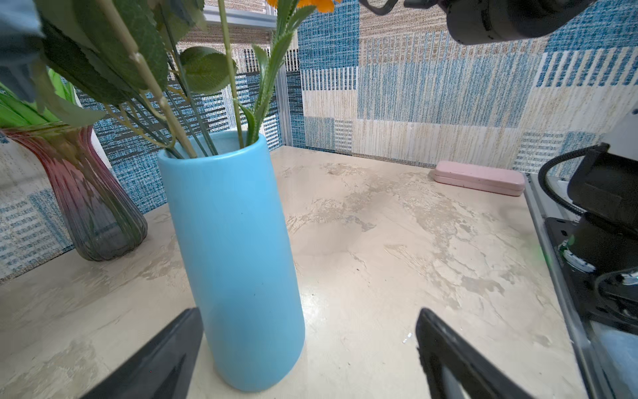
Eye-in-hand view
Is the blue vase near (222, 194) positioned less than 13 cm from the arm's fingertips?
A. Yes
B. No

A

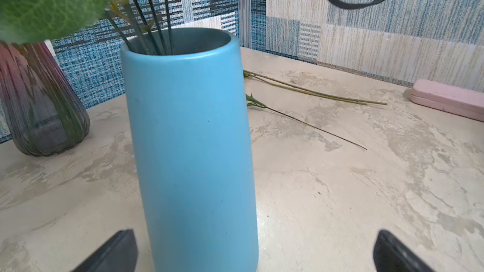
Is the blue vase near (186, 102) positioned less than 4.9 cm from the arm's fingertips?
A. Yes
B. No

B

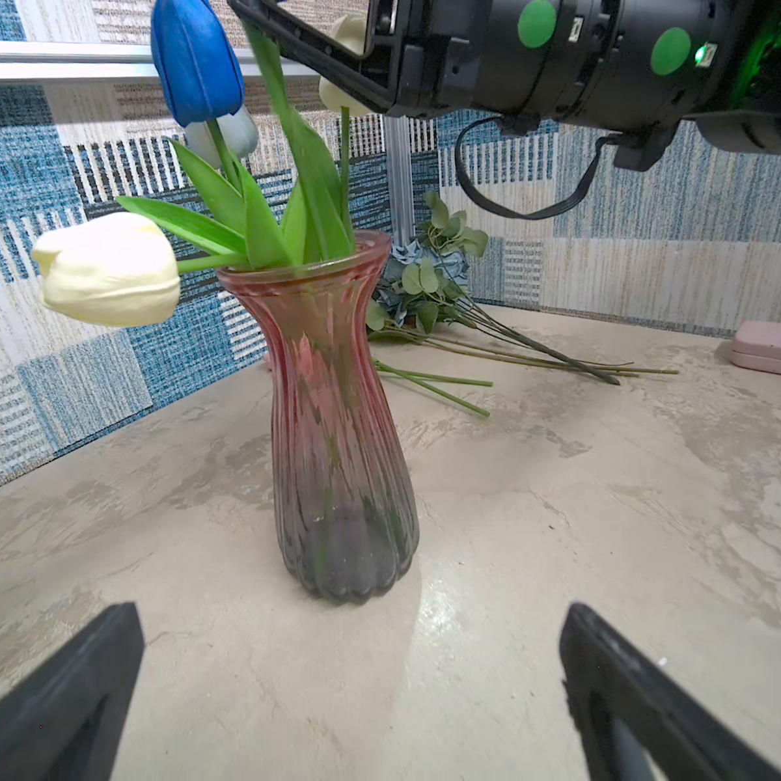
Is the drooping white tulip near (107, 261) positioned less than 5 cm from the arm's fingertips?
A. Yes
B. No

B

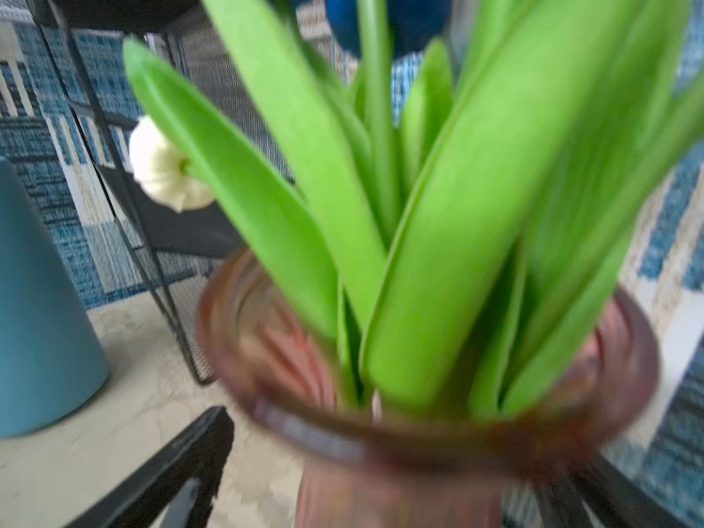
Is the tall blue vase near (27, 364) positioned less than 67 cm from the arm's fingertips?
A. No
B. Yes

B

